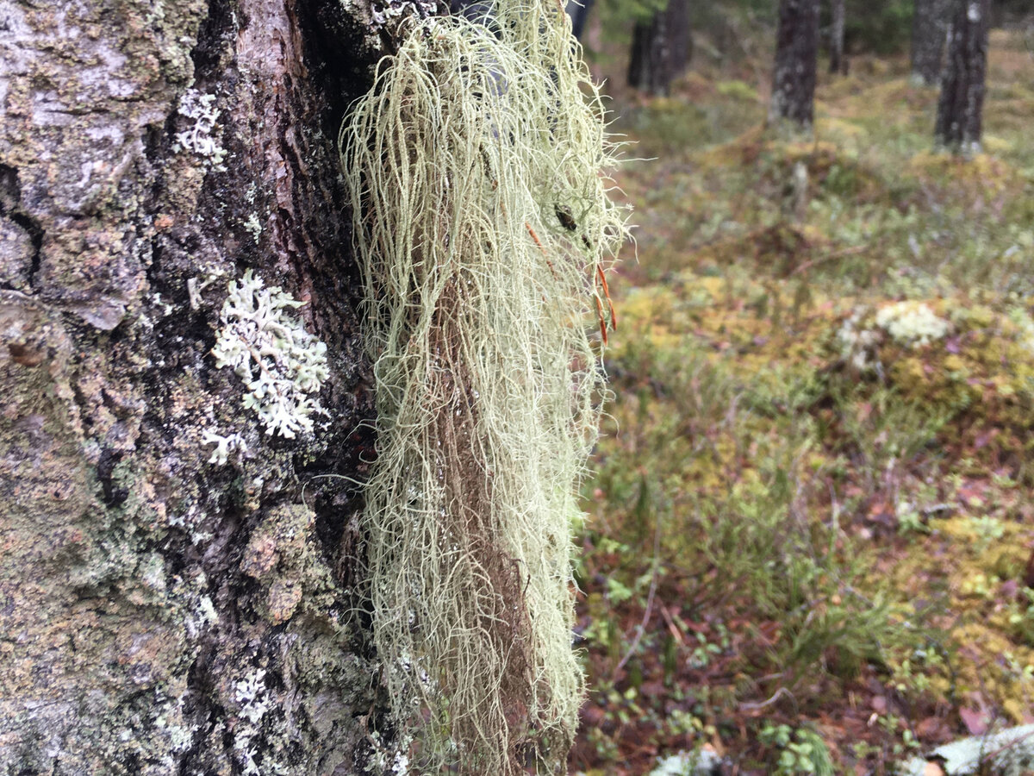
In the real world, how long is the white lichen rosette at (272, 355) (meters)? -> roughly 0.052 m
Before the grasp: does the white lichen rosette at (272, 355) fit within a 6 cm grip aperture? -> yes
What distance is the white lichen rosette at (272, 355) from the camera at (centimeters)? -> roughly 25.9 cm
